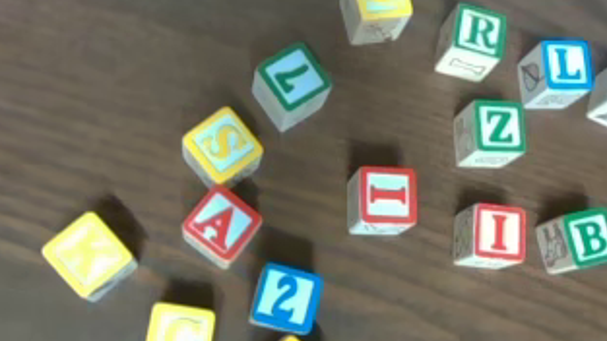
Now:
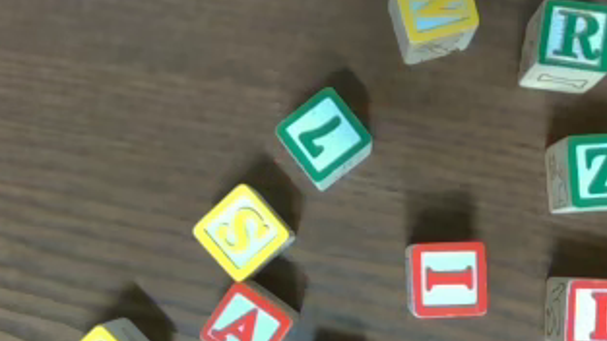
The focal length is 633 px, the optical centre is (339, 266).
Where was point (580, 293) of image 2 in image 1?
[484, 213]
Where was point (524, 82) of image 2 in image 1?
[439, 67]
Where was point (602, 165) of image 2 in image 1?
[498, 122]
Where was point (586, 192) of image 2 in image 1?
[487, 140]
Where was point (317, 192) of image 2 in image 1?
[277, 132]
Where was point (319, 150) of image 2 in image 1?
[290, 87]
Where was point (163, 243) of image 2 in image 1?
[142, 161]
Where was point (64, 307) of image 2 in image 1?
[42, 210]
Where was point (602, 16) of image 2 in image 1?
[496, 20]
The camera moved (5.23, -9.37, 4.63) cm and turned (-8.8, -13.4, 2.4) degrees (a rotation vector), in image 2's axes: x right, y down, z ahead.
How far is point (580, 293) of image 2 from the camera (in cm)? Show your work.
In image 1: (484, 213)
Lens distortion: small
Corrected for the turn = (484, 213) rotated by (8.8, 13.4, -2.4) degrees = (654, 93)
Parallax in y = 93 - 293 = -200 px
Pixels from centre = 93 - 266 = -173 px
Depth = (focal length · move down - pixels from centre · move ahead) / parallax = (633 · (-9.37) - (-173) · 4.63) / (-200) = (-5931.21 - (-800.99)) / (-200) = -5130.22 / (-200) = 25.7 cm
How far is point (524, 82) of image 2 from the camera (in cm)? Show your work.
In image 1: (439, 67)
Lens distortion: small
Corrected for the turn = (439, 67) rotated by (8.8, 13.4, -2.4) degrees = (600, -73)
Parallax in y = -73 - 82 = -155 px
Pixels from centre = -73 - 266 = -339 px
Depth = (focal length · move down - pixels from centre · move ahead) / parallax = (633 · (-9.37) - (-339) · 4.63) / (-155) = (-5931.21 - (-1569.57)) / (-155) = -4361.64 / (-155) = 28.1 cm
